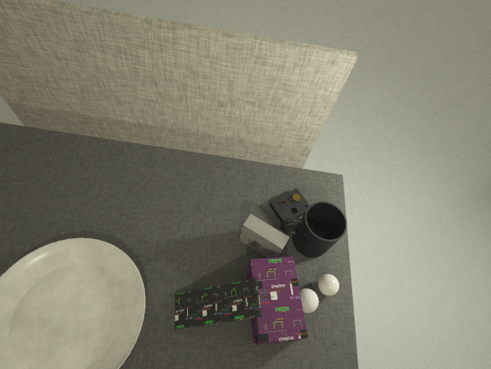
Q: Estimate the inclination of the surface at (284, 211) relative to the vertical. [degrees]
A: 90
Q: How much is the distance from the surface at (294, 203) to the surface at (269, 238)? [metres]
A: 0.15
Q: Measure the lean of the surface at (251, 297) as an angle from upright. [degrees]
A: 61
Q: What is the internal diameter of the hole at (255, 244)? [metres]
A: 0.03
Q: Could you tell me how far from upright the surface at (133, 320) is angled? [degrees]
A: 63
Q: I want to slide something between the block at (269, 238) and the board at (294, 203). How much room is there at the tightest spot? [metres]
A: 0.05
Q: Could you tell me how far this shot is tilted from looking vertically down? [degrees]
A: 31
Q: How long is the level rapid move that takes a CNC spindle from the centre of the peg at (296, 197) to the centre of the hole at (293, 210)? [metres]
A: 0.03
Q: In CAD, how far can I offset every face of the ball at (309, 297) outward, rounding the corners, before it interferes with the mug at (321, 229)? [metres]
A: 0.07
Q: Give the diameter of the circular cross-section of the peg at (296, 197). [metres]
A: 0.02
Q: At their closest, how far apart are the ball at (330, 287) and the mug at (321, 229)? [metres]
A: 0.04
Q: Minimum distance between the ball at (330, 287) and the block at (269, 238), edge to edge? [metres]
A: 0.09
